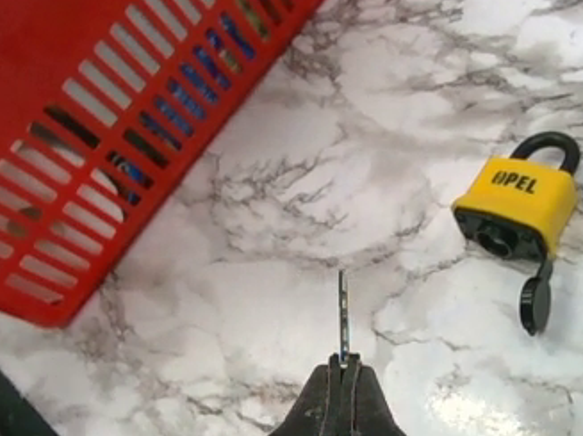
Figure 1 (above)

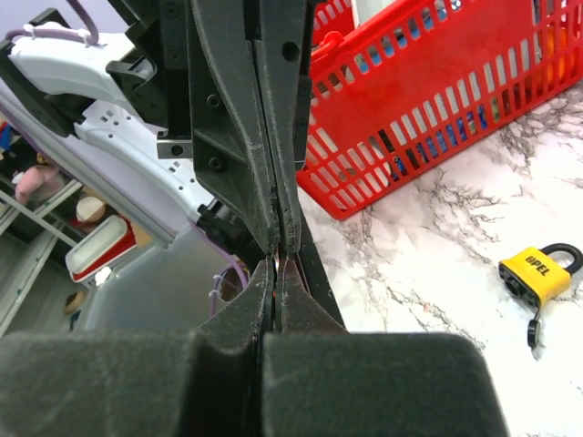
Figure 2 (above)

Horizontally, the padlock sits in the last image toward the right.
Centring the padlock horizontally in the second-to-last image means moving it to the left.
